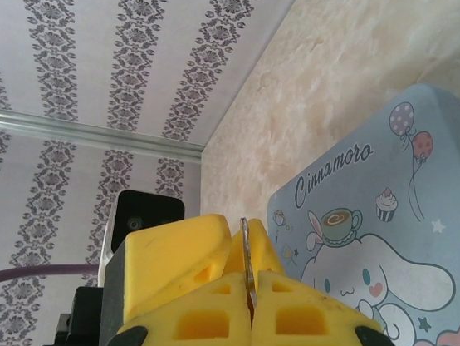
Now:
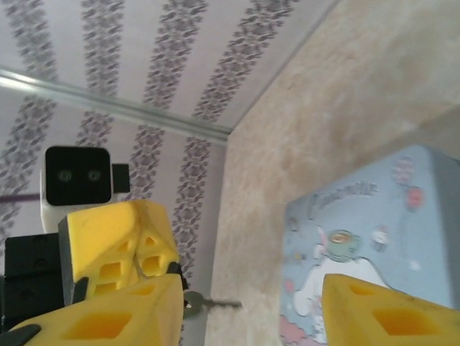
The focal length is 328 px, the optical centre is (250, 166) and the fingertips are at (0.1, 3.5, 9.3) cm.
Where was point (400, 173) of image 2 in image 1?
[398, 122]
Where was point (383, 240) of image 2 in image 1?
[391, 207]
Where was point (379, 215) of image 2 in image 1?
[381, 179]
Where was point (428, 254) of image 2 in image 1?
[454, 208]
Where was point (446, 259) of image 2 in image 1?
out of view
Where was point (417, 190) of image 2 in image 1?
[423, 136]
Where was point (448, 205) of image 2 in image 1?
out of view
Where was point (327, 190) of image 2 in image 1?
[314, 168]
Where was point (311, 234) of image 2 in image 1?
[302, 224]
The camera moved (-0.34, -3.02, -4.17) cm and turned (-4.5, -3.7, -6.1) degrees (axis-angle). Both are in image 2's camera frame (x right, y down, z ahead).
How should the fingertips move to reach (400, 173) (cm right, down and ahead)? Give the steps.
Same point in image 1: (398, 122)
Lens distortion: small
Corrected for the turn = (398, 122) rotated by (4.5, 3.7, 6.1) degrees = (432, 112)
Shift in y = 112 - 173 = -61 px
Pixels from centre = 112 - 166 = -54 px
Depth = (focal length * move down - pixels from centre * move ahead) / shift = (328 * (-3.02) - (-54) * (-4.17)) / (-61) = (-990.56 - 225.18) / (-61) = -1215.74 / (-61) = 19.9 cm
Right of the camera = (x - centre x) * depth / focal length = (400 - 250) * 19.9 / 328 = 9.1 cm
Down from the camera = (y - centre y) * depth / focal length = (173 - 166) * 19.9 / 328 = 0.4 cm
Offset = (right, down, depth) - fingertips = (9.1, 0.4, 19.9) - (0.1, 3.5, 9.3) = (9.0, -3.1, 10.6) cm
Is that point where the fingertips would close? no
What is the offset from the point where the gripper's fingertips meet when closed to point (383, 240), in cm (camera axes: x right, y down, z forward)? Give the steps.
Same point in image 1: (391, 207)
Lens distortion: small
Corrected for the turn = (391, 207) rotated by (4.5, 3.7, 6.1) degrees = (411, 198)
Shift in y = 198 - 240 = -42 px
Pixels from centre = 198 - 166 = 32 px
Depth = (focal length * move down - pixels from centre * move ahead) / shift = (328 * (-3.02) - 32 * (-4.17)) / (-42) = (-990.56 - (-133.44)) / (-42) = -857.12 / (-42) = 20.4 cm
Right of the camera = (x - centre x) * depth / focal length = (383 - 250) * 20.4 / 328 = 8.3 cm
Down from the camera = (y - centre y) * depth / focal length = (240 - 166) * 20.4 / 328 = 4.6 cm
Offset = (right, down, depth) - fingertips = (8.3, 4.6, 20.4) - (0.1, 3.5, 9.3) = (8.2, 1.1, 11.1) cm
Is that point where the fingertips would close? no
